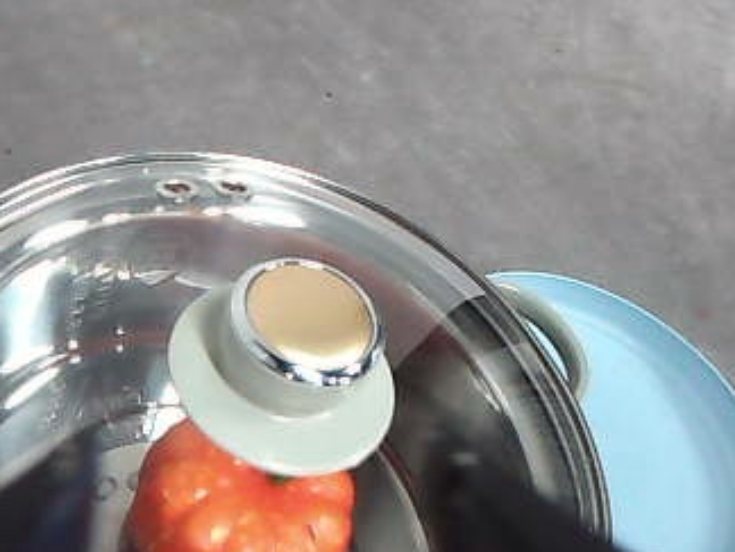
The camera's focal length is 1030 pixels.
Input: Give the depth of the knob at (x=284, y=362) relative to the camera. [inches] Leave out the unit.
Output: 11.1
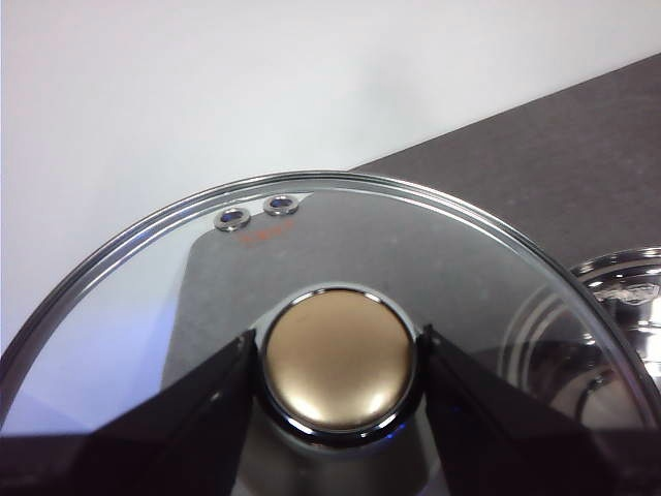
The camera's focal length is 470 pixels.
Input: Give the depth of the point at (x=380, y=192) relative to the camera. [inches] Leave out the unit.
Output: 8.0
